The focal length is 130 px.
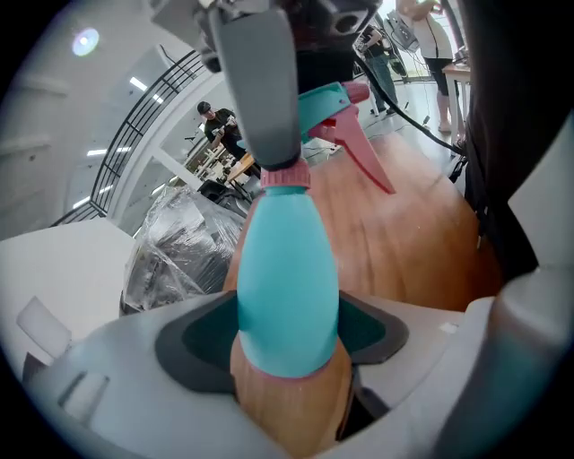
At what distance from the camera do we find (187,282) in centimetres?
35.6

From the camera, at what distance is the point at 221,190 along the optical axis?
136.5cm

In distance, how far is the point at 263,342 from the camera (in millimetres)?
61

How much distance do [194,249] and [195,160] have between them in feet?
11.913

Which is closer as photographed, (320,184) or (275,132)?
(275,132)

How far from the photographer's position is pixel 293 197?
7.2 centimetres

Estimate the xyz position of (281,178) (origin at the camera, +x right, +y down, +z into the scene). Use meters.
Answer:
(-0.003, -0.025, 0.071)

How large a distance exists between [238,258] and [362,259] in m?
0.353

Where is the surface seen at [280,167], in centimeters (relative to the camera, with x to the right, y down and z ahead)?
(-0.3, -3.1, 6.8)

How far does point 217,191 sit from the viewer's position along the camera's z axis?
4.361ft

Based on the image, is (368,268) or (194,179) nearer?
(368,268)

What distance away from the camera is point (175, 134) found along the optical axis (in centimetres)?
237.3

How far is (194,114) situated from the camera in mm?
2417

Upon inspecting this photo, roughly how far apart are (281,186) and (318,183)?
0.324 m

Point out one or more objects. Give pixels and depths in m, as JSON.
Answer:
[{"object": "smooth teal teardrop spray bottle", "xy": [287, 295], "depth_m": 0.062}]

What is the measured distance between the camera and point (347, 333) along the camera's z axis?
62 millimetres

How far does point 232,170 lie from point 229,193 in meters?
0.396

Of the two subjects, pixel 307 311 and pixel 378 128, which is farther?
pixel 378 128
